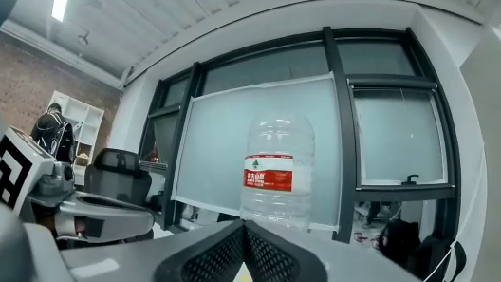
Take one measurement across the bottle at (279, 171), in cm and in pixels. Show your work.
True size ≈ 20.1 cm
Edge pixels: (244, 169), (311, 173)
Apparent size = √((311 - 244)² + (173 - 169)²) = 67 px
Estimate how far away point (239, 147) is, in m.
1.253
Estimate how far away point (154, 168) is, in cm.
165.1
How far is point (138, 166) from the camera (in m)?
0.905
